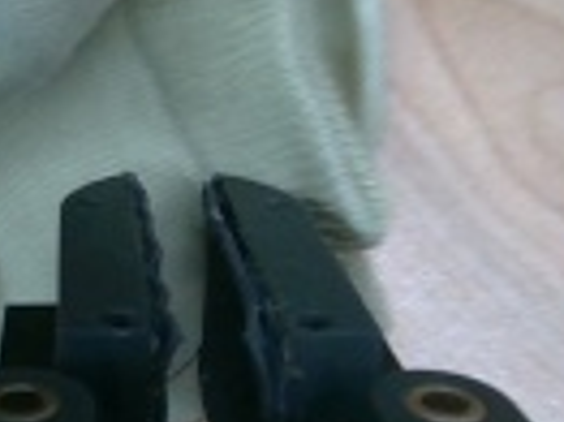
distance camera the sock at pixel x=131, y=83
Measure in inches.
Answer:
3.9 inches.
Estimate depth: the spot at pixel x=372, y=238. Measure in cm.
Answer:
9.9 centimeters.
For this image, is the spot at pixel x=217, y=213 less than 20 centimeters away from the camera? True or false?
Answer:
True.
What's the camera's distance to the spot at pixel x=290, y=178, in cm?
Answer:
9.7 centimeters.
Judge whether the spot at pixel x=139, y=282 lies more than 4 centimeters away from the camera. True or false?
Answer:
True.
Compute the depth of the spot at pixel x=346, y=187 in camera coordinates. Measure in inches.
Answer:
3.8 inches.
